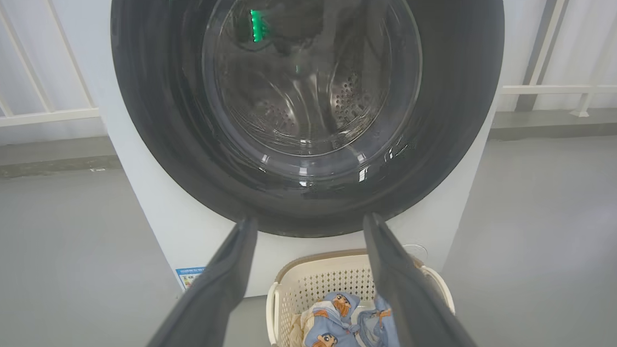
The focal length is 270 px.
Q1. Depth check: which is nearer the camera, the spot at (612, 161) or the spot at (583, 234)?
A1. the spot at (583, 234)

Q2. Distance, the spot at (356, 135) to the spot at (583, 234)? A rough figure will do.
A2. approximately 82 cm

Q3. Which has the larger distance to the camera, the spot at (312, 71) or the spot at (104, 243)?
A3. the spot at (104, 243)

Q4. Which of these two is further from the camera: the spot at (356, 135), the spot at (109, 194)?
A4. the spot at (109, 194)

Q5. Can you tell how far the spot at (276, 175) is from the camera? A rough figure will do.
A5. approximately 45 cm

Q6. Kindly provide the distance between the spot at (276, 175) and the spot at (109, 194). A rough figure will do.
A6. approximately 96 cm

